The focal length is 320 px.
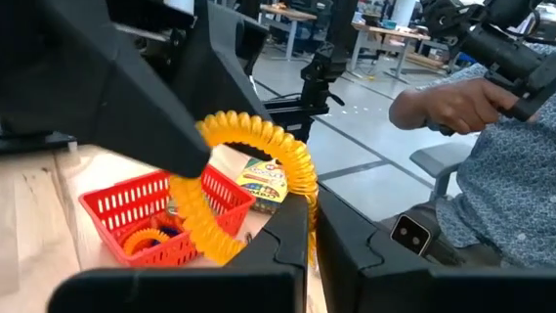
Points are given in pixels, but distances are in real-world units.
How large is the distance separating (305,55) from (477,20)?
5.411m

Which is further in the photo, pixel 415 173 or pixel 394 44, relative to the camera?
pixel 394 44

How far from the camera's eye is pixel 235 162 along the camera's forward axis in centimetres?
54.6

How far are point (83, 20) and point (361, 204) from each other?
6.638 ft

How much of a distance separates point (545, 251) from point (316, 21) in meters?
5.240

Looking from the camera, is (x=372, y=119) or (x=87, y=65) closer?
(x=87, y=65)

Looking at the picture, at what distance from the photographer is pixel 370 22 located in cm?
524.7

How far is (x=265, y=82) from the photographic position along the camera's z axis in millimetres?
3831

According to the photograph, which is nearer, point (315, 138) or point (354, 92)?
point (315, 138)

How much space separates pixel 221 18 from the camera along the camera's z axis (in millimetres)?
145

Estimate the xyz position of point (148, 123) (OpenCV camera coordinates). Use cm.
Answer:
(-3.5, -0.9, 8.7)

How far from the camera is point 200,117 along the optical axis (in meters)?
0.138

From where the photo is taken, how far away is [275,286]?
0.035 meters

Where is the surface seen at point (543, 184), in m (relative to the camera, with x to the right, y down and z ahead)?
(0.521, 0.054, 0.607)

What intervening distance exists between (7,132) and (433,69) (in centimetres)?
624.2

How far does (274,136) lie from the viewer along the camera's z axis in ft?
0.335

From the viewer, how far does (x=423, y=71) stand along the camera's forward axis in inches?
220.26
